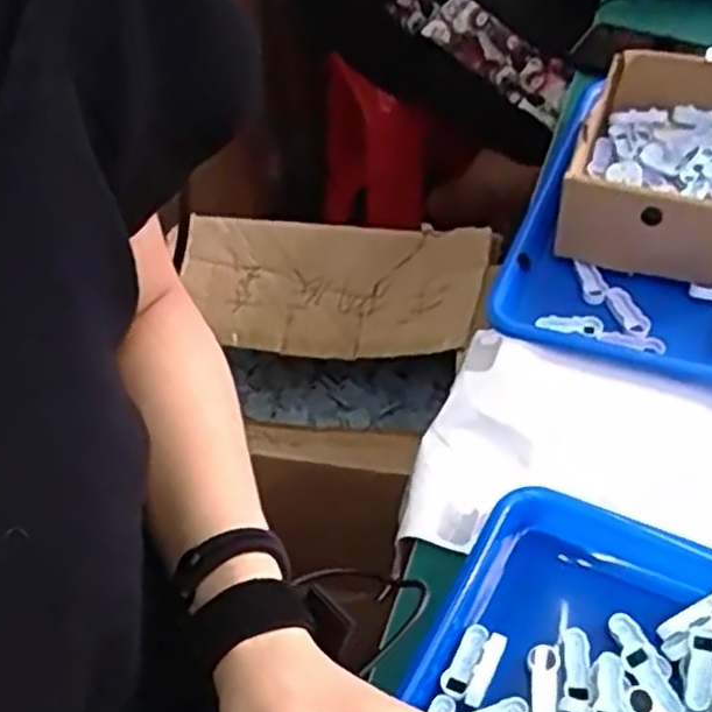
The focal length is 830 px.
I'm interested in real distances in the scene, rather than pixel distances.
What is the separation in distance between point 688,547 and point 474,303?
54.1 centimetres

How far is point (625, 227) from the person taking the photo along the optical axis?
702mm

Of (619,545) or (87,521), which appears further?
(619,545)

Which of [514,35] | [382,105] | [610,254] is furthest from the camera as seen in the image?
[382,105]

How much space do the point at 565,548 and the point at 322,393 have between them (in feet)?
2.250

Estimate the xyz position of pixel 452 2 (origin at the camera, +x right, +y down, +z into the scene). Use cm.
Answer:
(12.5, -44.1, 121.5)

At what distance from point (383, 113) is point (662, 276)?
0.860 metres

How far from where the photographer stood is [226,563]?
0.938 ft

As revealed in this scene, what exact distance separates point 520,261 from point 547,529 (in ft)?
0.815

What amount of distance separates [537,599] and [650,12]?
75.1cm

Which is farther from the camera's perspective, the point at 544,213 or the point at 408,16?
the point at 408,16

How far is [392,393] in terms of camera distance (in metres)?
1.181

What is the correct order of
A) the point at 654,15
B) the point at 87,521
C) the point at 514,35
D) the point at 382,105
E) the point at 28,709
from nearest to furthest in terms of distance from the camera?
the point at 28,709
the point at 87,521
the point at 654,15
the point at 514,35
the point at 382,105

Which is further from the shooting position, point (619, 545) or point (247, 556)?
point (619, 545)

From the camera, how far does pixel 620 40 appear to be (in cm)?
124.5

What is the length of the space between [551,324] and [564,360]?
0.041 m

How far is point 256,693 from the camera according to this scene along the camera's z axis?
0.237 m

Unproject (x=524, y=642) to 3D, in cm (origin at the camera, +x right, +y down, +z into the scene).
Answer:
(11.1, 18.7, 51.4)

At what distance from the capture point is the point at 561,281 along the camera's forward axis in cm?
73.3

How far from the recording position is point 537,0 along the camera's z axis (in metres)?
1.208

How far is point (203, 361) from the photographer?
363mm

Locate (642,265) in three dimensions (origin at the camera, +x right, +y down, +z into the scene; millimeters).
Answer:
(233, -67, 710)

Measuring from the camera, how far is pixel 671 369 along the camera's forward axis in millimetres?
648
